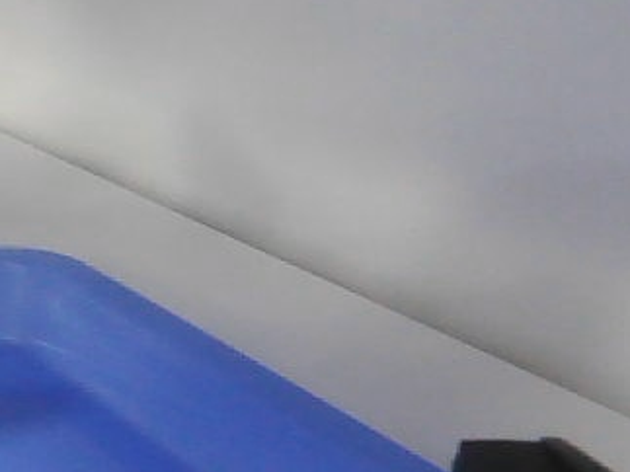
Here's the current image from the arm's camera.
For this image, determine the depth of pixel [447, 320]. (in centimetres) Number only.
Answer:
42.5
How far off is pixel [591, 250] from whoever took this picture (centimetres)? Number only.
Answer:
37.0
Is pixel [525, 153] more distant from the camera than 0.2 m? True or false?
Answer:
True.
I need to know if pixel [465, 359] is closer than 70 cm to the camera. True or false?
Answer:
True.
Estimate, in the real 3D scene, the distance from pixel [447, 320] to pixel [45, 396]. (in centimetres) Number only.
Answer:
18.3
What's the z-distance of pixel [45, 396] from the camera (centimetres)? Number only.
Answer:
31.7
